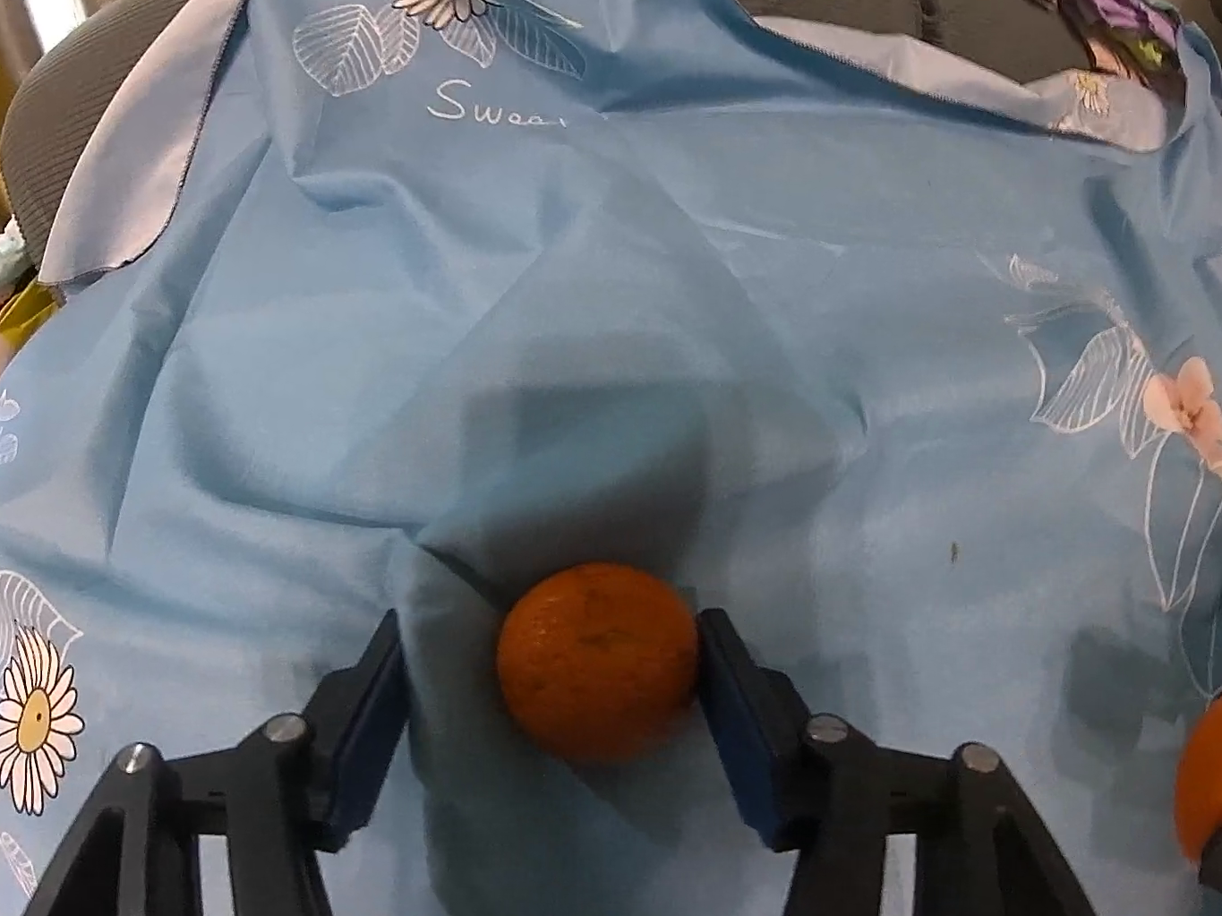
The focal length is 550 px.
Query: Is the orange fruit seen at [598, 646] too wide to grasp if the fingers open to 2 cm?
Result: Yes
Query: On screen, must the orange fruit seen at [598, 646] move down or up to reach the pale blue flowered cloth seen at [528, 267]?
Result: Up
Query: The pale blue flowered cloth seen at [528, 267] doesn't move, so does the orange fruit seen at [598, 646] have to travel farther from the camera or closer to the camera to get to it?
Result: Farther
